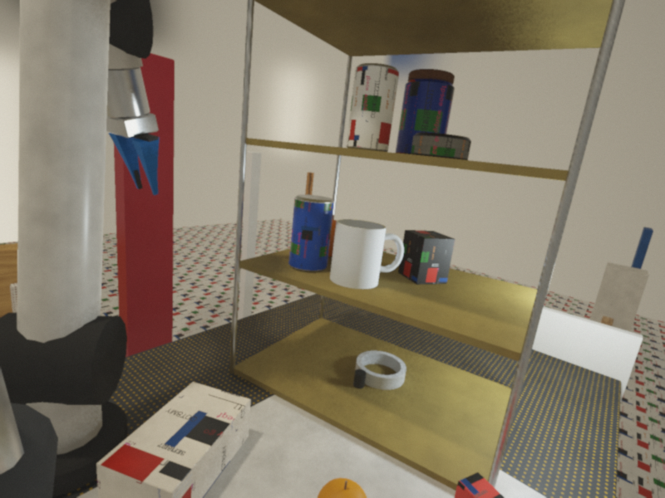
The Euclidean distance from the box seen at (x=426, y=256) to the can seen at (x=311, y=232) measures 192mm.
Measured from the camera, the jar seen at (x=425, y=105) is 608mm away.
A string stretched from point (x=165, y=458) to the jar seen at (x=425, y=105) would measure 605mm.
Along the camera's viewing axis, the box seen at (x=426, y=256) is 613mm out.
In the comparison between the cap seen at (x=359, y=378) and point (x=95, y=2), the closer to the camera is point (x=95, y=2).
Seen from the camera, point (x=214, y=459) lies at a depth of 452mm.
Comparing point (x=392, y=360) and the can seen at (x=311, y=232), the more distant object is point (x=392, y=360).
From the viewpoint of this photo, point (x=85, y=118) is 402mm away.
